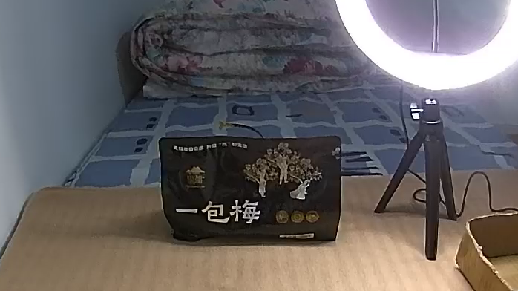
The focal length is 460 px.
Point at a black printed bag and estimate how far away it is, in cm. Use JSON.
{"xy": [220, 183], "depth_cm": 59.5}
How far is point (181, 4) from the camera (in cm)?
118.4
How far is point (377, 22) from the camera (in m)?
0.498
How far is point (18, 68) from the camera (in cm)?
66.4
